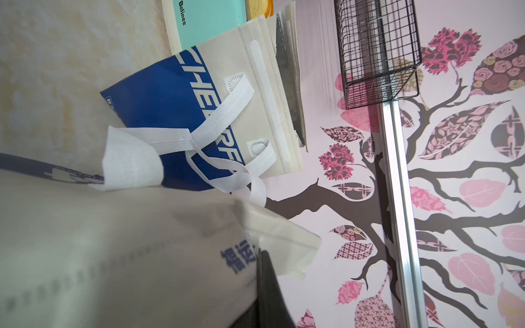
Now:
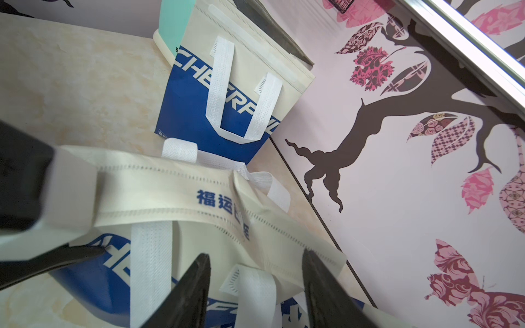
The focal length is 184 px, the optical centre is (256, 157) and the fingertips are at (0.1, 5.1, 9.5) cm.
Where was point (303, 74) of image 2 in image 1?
[296, 159]
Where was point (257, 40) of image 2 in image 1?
[277, 106]
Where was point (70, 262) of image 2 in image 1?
out of view
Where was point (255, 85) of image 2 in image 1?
[250, 140]
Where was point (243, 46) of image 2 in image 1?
[260, 100]
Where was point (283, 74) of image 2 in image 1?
[280, 151]
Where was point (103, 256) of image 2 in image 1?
out of view
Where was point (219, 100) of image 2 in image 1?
[208, 137]
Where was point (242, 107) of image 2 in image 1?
[225, 148]
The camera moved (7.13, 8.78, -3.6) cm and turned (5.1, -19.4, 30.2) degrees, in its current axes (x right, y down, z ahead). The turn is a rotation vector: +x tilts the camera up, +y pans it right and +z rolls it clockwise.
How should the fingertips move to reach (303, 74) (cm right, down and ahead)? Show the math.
Same point in image 1: (296, 159)
Lens distortion: small
With the camera's turn undone = (296, 159) rotated by (-5.1, 19.4, -30.2) degrees = (365, 135)
Parallax in x = 365 − 303 = 62 px
Pixels from centre = 365 − 256 = 109 px
Depth = (focal length × move right − pixels from centre × move ahead) / parallax = (184 × 7.13 − 109 × (-3.6)) / 62 = (1311.92 − (-392.4)) / 62 = 1704.32 / 62 = 27.5 cm
Right of the camera ≈ 7.1 cm
Down from the camera ≈ -11.6 cm
From the fingertips = (right, down, depth) − fingertips = (7.1, -11.6, 27.5) − (0.1, 5.1, 9.5) = (7.0, -16.7, 18.0) cm
Between the fingers? no
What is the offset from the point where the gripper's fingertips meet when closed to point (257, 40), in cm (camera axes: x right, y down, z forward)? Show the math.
Same point in image 1: (277, 106)
Lens distortion: small, but non-square pixels can throw off triangulation
Depth by eye ≈ 26.1 cm
Right of the camera ≈ 0.3 cm
Down from the camera ≈ -15.4 cm
From the fingertips = (right, down, depth) − fingertips = (0.3, -15.4, 26.1) − (0.1, 5.1, 9.5) = (0.2, -20.5, 16.6) cm
Between the fingers? no
